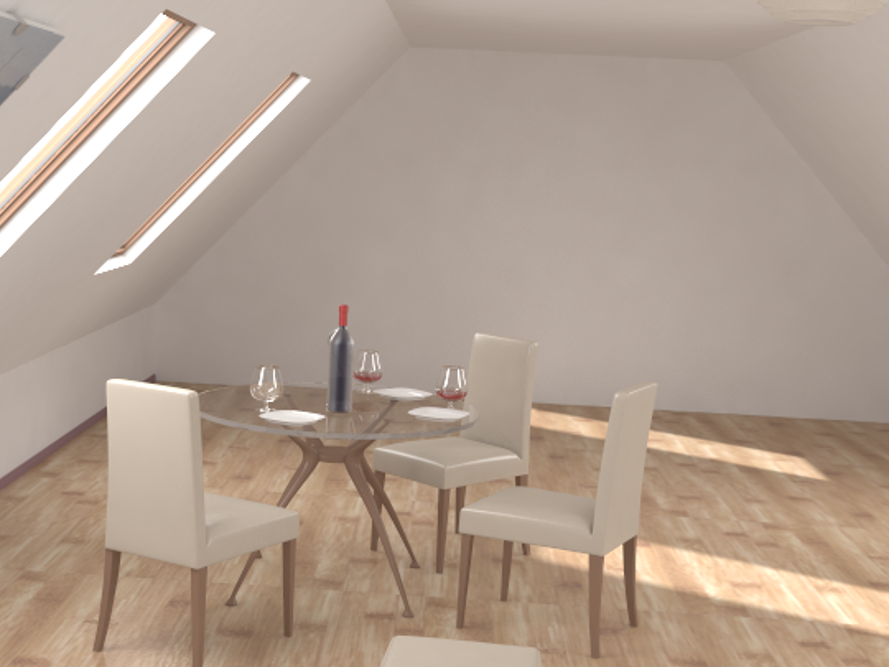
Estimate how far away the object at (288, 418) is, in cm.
566.2
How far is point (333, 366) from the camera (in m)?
5.997
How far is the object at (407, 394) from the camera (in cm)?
635.2
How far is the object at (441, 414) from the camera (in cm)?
589.4
